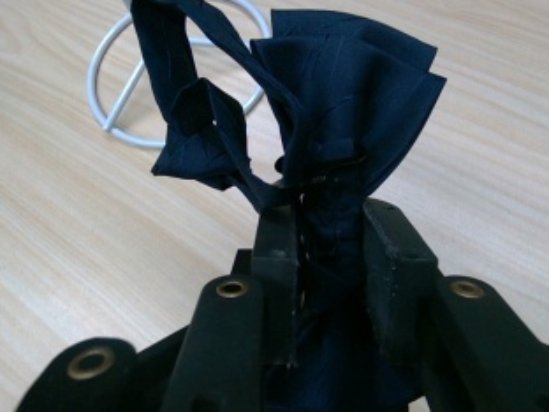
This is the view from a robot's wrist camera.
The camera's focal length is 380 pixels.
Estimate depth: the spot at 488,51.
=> About 23.7 centimeters
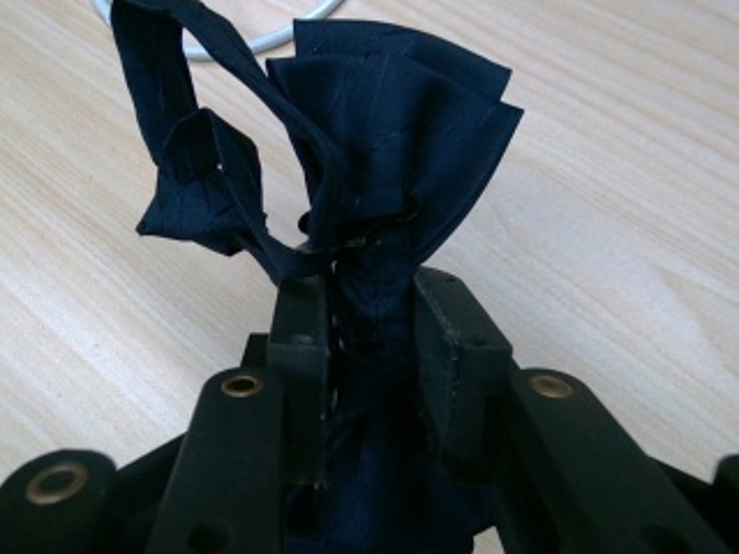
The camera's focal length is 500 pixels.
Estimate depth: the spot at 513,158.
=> About 19.3 centimeters
